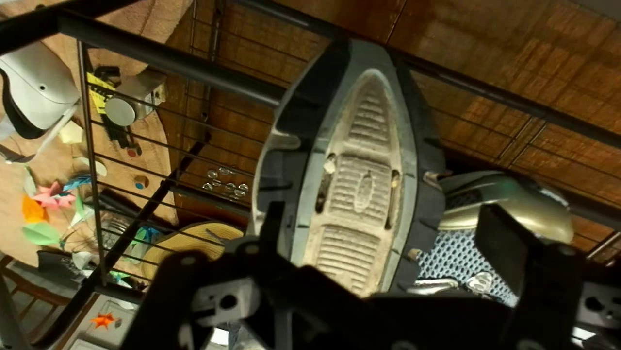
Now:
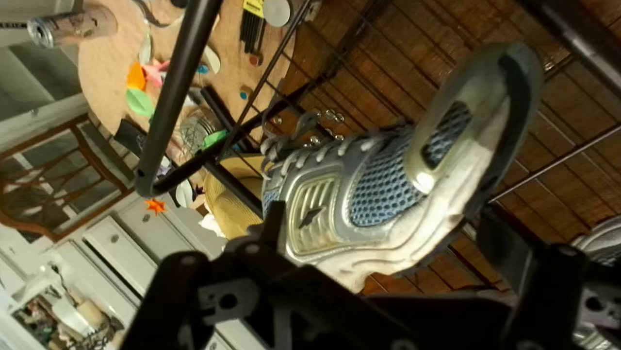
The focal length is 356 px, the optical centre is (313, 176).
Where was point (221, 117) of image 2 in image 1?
[128, 211]
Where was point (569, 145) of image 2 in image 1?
hidden
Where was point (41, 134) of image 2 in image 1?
out of view
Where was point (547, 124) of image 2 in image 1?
hidden
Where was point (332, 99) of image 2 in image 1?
[218, 158]
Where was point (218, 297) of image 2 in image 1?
on the gripper
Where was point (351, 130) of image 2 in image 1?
[249, 176]
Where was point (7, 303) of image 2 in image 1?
out of view
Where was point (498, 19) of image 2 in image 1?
[313, 45]
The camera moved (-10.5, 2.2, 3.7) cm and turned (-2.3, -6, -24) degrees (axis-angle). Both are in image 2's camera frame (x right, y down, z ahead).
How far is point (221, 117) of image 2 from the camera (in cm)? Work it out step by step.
Same point in image 1: (128, 211)
Lens distortion: small
With the camera's turn undone = (128, 211) rotated by (2.3, 6, 24) degrees = (176, 129)
Shift in x = 176 − 221 = -45 px
Pixels from centre = 176 − 313 = -137 px
Depth = (focal length × move right − pixels from centre × move ahead) ÷ shift = (356 × (-10.5) − (-137) × 3.7) ÷ (-45) = (-3738 − (-506.9)) ÷ (-45) = -3231.1 ÷ (-45) = 71.8 cm
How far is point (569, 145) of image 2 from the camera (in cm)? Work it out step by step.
Same point in image 1: hidden, so can't triangulate
Depth by eye ≈ 49.1 cm
